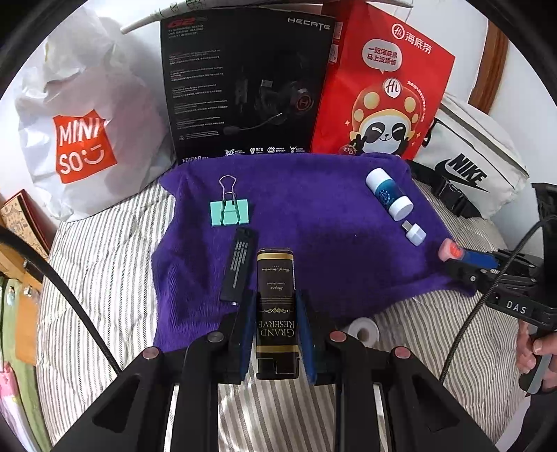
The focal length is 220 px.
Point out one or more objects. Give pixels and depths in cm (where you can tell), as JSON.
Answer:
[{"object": "teal binder clip", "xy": [229, 212], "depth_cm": 23.1}, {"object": "striped bedding", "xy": [103, 261], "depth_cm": 19.2}, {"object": "Miniso bag", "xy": [82, 138]}, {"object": "flat black stick", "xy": [239, 264], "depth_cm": 19.4}, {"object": "black Hecate box", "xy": [243, 90], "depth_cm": 23.2}, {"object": "white Nike bag", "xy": [470, 162]}]

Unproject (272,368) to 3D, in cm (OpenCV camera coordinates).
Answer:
(-0.3, 7.6, 9.6)

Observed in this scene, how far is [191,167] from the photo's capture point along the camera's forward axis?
0.25 metres

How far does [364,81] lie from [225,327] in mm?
325

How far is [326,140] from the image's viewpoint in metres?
0.31

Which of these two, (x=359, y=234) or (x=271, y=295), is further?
(x=359, y=234)

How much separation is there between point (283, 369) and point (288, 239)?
5.87 inches

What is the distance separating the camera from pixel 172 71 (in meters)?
0.18

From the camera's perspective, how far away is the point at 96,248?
0.657ft

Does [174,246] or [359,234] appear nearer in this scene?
[174,246]

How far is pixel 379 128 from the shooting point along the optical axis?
11.53 inches

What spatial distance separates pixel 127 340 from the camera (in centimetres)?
14.6

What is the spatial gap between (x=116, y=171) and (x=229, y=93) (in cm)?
16.9

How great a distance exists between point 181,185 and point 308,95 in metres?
0.20

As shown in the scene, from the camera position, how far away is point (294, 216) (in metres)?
0.25

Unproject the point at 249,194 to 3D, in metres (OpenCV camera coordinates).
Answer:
(-0.037, -0.040, 0.268)

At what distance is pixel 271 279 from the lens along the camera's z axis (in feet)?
0.40

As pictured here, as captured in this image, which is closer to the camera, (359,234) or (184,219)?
(184,219)
